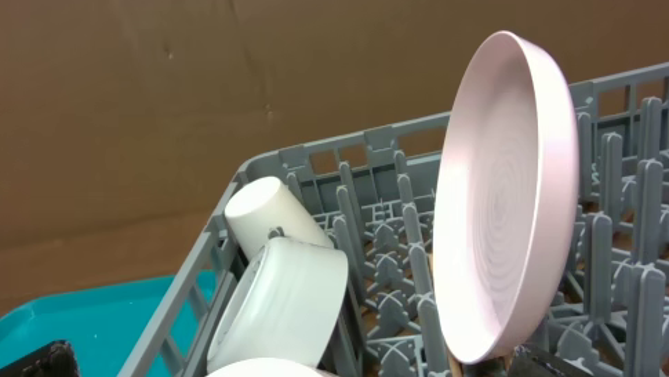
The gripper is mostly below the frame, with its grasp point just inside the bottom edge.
Query: How far away along the pointing direction is the small white plate seen at (x=508, y=166) from the gripper fingertips in meters? Digits only.
Result: 0.179
Query: How far must the arm move sideways so the gripper is aligned with the small white plate seen at (x=508, y=166) in meters?
Result: right: 0.127
